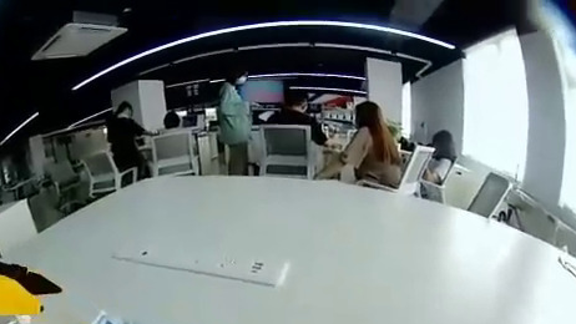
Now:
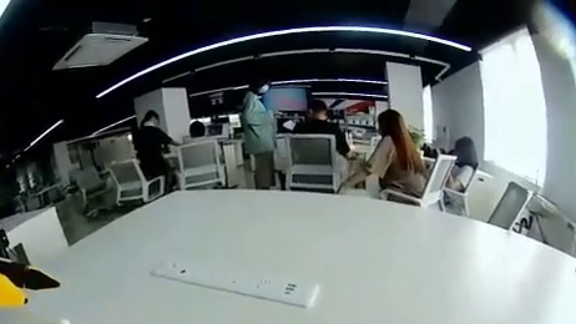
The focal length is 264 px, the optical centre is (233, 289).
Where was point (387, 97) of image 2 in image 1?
[365, 93]
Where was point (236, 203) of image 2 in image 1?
[206, 188]
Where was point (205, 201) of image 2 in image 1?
[175, 186]
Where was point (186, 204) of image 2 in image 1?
[156, 190]
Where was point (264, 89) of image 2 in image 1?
[242, 80]
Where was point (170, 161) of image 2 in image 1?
[143, 153]
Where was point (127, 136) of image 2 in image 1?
[103, 129]
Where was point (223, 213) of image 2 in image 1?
[192, 198]
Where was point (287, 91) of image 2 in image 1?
[264, 83]
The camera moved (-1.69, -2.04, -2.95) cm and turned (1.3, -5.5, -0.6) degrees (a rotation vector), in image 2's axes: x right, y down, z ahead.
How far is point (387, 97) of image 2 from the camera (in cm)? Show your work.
In image 1: (365, 93)
Lens distortion: too large to triangulate
Estimated depth ≈ 363.0 cm
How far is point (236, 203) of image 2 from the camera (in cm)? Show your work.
In image 1: (206, 188)
Lens distortion: small
With the camera's turn undone = (206, 188) rotated by (-1.3, 5.5, 0.6) degrees = (233, 195)
Shift in y = 195 − 203 = -8 px, too small to triangulate
Estimated depth ≈ 81.9 cm
